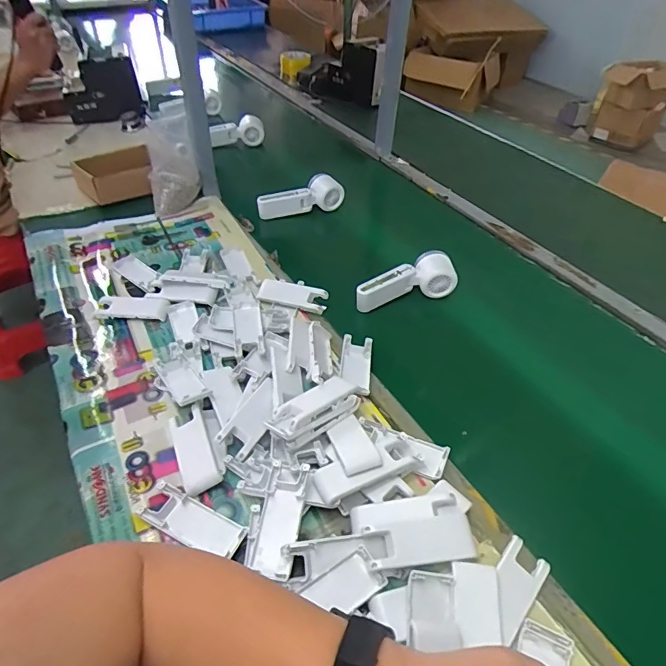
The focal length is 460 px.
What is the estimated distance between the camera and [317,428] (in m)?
0.500

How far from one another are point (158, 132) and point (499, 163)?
0.779 m

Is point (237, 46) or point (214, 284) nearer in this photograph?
point (214, 284)

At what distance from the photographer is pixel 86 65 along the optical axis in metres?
1.158

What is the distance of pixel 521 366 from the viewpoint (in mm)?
637

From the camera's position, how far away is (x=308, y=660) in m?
0.275

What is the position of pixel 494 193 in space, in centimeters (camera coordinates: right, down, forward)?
(36.0, -31.1, 103.1)

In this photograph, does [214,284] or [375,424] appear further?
[214,284]

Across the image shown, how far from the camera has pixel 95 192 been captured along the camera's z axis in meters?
0.875

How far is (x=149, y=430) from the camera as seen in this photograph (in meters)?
0.527

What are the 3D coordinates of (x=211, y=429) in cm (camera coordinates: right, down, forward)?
(-13.8, 11.0, 52.8)

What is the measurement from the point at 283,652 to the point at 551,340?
545 mm

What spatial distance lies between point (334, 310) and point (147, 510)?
14.58 inches

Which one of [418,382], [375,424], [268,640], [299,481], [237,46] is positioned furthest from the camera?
[237,46]

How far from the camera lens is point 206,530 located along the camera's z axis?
441 millimetres

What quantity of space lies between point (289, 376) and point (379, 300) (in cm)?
21.8

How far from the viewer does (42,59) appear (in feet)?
3.773

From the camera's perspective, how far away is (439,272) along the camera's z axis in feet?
2.351

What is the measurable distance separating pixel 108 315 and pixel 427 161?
802 millimetres

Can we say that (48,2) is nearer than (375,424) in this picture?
No

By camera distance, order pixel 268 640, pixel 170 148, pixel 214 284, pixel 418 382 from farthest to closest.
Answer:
pixel 170 148 > pixel 214 284 > pixel 418 382 > pixel 268 640

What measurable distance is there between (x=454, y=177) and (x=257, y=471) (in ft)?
2.811

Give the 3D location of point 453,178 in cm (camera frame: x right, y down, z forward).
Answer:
(27.8, -35.6, 107.1)
